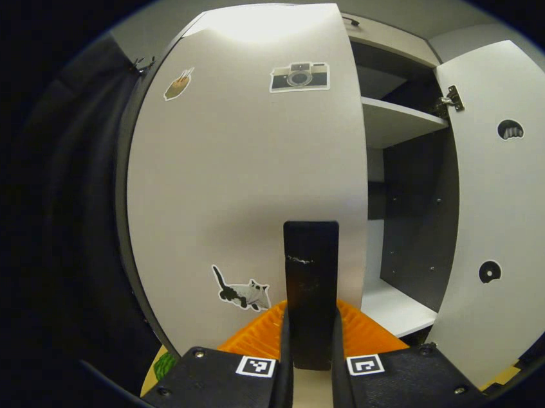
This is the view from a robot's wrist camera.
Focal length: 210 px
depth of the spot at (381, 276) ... 50.9 cm
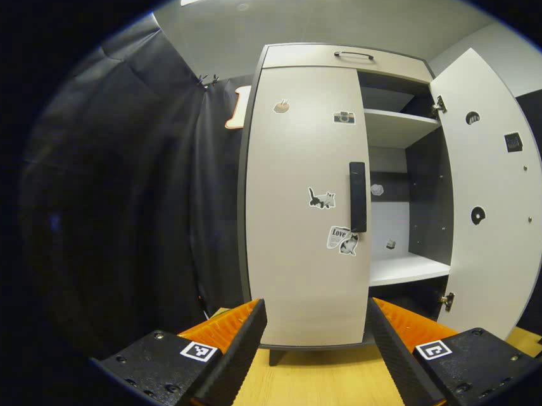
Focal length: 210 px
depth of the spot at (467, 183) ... 26.8 cm
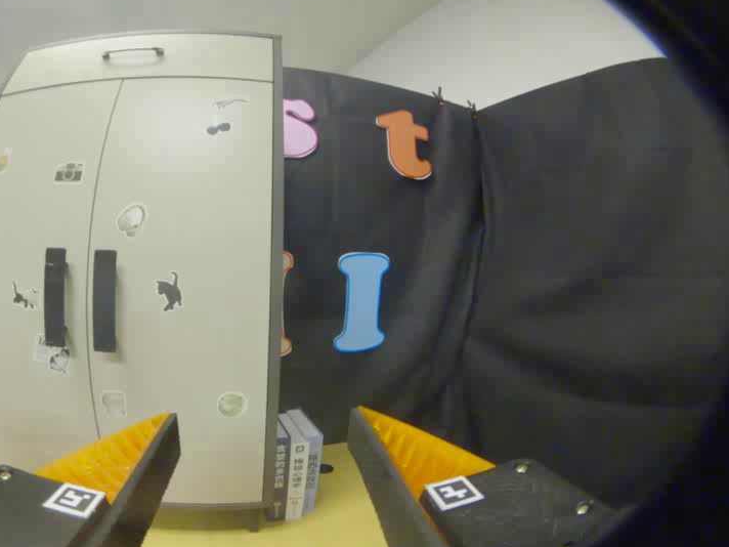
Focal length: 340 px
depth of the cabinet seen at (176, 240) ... 37.2 cm
